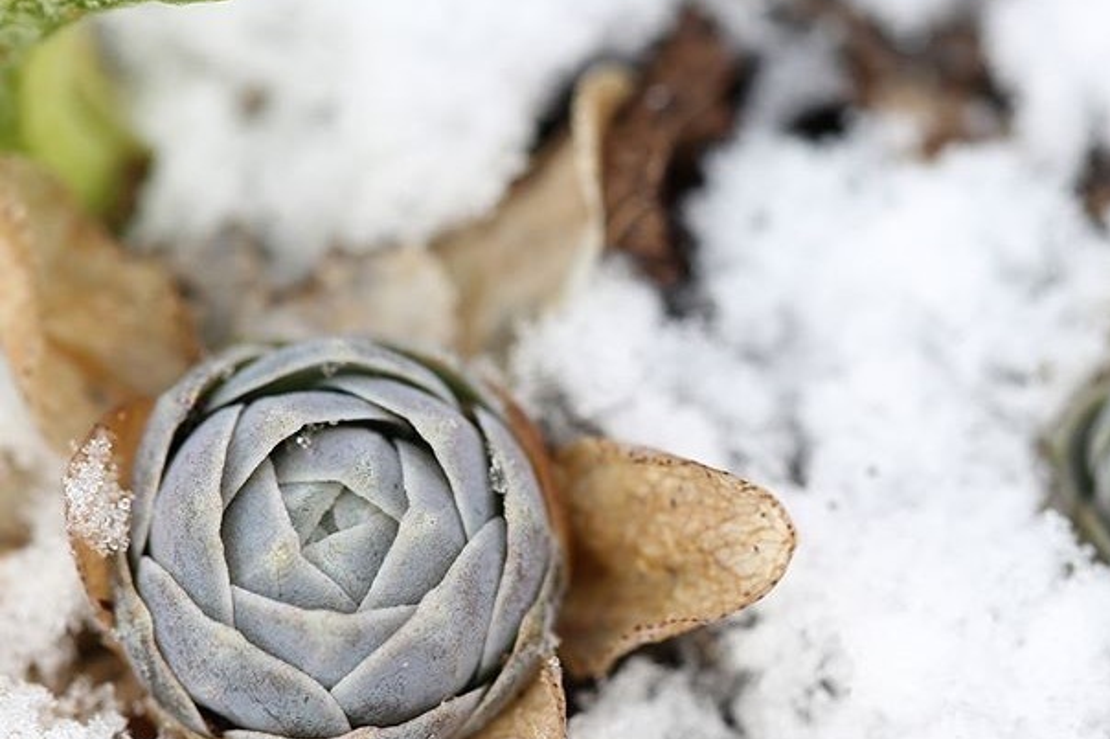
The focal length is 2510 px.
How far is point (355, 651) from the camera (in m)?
0.12
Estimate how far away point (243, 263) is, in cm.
14.2
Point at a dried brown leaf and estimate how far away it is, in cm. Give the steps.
Position in the image: (535, 225)
Opposite edges: (462, 350), (627, 78)
Span in the image = sqrt((627 - 462)**2 + (350 - 78)**2) = 318 px
Physical span ~ 1.8 cm
Distance = focal length * physical span / span in the image = 2510 * 1.8 / 318 = 14.2 cm
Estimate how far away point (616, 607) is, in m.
0.13
